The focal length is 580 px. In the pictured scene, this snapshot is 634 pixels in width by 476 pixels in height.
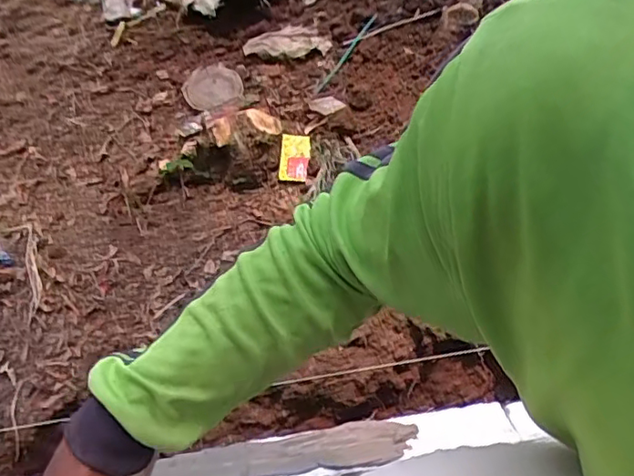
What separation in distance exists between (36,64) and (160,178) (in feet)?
2.07

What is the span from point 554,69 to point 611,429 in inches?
5.30

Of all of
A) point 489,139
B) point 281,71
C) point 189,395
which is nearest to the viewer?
point 489,139

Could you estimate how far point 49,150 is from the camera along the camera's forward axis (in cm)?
118.4

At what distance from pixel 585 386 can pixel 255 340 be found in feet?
0.81

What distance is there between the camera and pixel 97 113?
1.22 metres

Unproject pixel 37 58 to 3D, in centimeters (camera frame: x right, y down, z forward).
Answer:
(-69.2, -44.4, 143.7)

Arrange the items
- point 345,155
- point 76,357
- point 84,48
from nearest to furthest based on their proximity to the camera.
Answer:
1. point 76,357
2. point 345,155
3. point 84,48

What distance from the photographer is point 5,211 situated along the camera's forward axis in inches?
42.97

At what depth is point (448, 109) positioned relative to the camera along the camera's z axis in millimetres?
243

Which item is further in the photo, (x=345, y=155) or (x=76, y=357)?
(x=345, y=155)

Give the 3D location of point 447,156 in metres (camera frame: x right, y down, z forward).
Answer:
(0.055, -0.034, 0.245)

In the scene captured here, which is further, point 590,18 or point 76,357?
point 76,357

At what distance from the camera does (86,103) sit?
1.25m

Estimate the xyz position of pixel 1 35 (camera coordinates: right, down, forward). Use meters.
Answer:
(-0.842, -0.541, 1.547)

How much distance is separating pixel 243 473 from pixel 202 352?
1.502 feet

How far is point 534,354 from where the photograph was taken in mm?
244

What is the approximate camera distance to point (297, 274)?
0.41 m

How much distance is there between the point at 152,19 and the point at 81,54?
0.734 ft

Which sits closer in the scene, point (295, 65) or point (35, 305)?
point (35, 305)

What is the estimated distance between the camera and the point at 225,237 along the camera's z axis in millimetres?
982

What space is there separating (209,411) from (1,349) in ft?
2.12

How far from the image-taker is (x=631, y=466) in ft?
0.71
